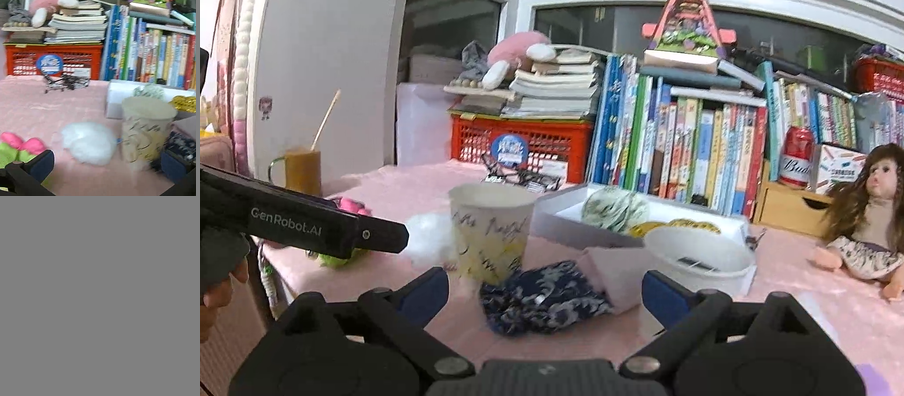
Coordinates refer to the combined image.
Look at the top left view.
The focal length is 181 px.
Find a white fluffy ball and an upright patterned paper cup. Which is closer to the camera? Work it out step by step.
White fluffy ball: at (89, 142), depth: about 24.2 cm
Upright patterned paper cup: at (145, 132), depth: about 21.6 cm
Comparison: 21.6 < 24.2
Closer to the camera: upright patterned paper cup
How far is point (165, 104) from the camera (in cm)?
25.3
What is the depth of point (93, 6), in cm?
58.1
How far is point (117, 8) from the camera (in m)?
0.57
